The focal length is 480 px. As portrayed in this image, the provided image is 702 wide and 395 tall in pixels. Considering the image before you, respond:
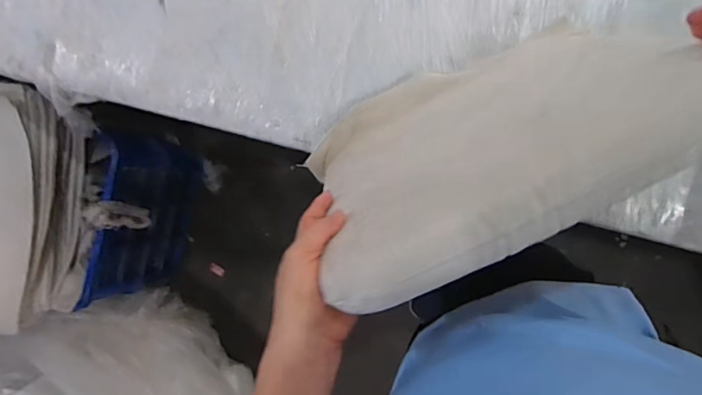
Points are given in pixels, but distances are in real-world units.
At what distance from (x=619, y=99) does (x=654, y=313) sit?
1.215 m

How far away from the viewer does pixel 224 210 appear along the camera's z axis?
5.035 ft

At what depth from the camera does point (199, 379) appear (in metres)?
1.230

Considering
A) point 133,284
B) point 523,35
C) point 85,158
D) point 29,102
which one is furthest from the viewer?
point 133,284

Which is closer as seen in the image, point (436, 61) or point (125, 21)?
point (436, 61)

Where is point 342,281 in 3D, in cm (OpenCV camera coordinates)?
(-0.5, 6.9, 39.6)

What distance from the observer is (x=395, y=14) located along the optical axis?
2.559ft

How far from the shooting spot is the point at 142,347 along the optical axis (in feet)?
4.135

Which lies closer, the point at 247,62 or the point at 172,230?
the point at 247,62

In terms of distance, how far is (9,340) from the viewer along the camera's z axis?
1.400m

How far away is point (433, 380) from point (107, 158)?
104.0 cm

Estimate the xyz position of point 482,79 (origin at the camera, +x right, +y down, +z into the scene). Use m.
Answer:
(0.177, -0.156, 0.632)

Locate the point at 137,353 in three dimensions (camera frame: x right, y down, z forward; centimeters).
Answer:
(-52.1, 38.8, 125.4)

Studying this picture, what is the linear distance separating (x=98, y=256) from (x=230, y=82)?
0.604 m

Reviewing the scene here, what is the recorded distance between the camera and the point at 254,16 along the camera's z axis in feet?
2.692

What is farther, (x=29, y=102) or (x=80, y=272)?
(x=80, y=272)

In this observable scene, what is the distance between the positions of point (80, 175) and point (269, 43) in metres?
0.638

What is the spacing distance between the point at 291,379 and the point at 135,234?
3.362ft

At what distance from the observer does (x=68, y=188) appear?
1.171 meters

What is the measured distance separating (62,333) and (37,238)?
0.390 meters

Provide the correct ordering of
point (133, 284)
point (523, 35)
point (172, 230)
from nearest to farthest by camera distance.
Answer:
point (523, 35)
point (133, 284)
point (172, 230)

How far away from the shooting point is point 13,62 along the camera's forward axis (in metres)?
0.919

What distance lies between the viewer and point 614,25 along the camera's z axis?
69.5cm
